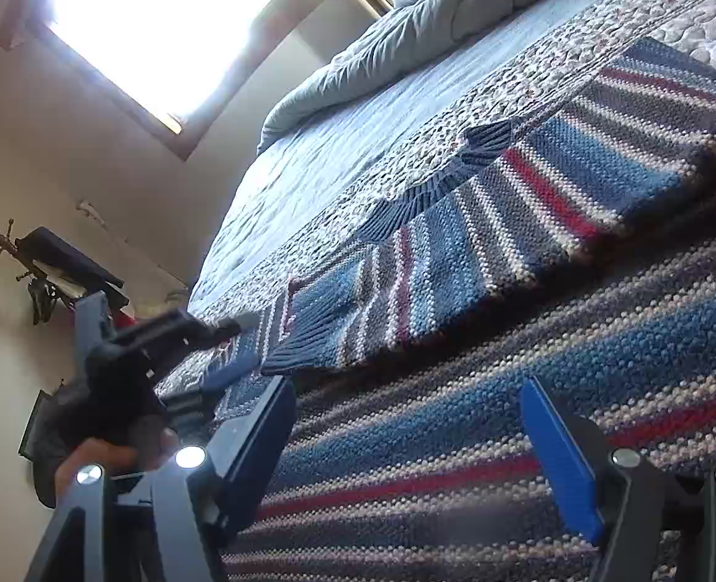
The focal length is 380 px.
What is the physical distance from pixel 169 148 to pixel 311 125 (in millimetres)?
1390

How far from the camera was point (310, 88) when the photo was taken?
3.340 ft

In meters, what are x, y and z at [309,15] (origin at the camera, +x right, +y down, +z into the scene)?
(-0.278, -1.299, 1.462)

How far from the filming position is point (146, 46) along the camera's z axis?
5.285 feet

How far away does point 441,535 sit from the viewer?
0.14m

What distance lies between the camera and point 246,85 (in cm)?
173.8

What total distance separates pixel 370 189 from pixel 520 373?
1.265ft

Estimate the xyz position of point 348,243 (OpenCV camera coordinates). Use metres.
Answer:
(-0.012, -0.053, 0.427)

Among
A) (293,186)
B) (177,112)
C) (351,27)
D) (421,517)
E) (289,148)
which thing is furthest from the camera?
(177,112)

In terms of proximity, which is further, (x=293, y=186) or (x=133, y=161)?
(x=133, y=161)

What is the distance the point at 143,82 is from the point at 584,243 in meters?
2.47

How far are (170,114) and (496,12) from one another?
6.743 feet

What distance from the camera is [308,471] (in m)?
0.24

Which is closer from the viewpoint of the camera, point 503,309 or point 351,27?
point 503,309

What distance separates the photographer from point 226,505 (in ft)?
0.23

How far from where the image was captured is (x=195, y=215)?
2336mm

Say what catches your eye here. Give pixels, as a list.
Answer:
- coat rack (3, 246)

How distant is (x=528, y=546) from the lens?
111mm
